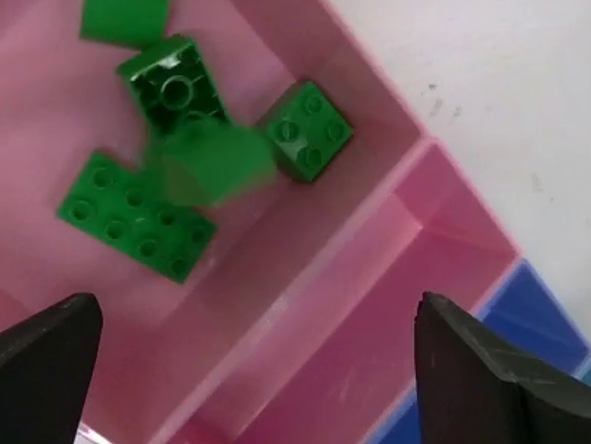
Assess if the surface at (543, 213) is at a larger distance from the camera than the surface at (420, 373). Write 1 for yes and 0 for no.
1
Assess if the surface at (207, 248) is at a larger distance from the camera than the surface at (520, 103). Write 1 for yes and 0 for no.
0
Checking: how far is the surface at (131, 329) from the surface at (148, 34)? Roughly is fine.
~13 cm
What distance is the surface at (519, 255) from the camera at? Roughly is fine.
~26 cm
